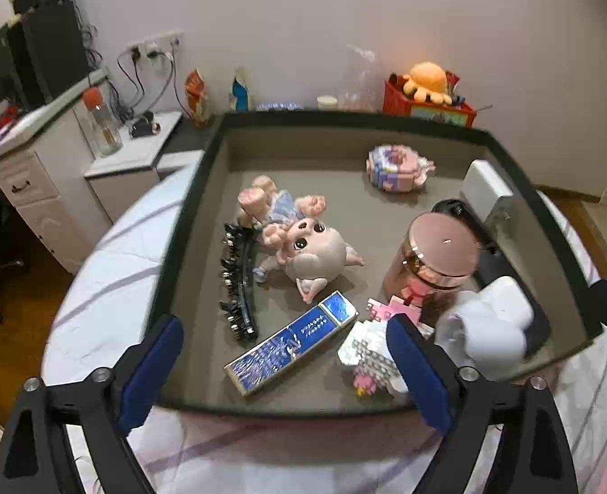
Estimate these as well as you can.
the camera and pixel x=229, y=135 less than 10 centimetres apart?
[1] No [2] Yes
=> [1]
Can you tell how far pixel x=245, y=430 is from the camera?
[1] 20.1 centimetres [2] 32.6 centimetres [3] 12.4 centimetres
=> [3]
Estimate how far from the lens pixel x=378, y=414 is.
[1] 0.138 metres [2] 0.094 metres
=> [2]
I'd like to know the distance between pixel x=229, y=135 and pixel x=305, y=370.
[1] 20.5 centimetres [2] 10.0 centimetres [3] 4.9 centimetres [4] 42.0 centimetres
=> [1]
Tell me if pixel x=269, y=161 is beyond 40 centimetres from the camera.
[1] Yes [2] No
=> [2]
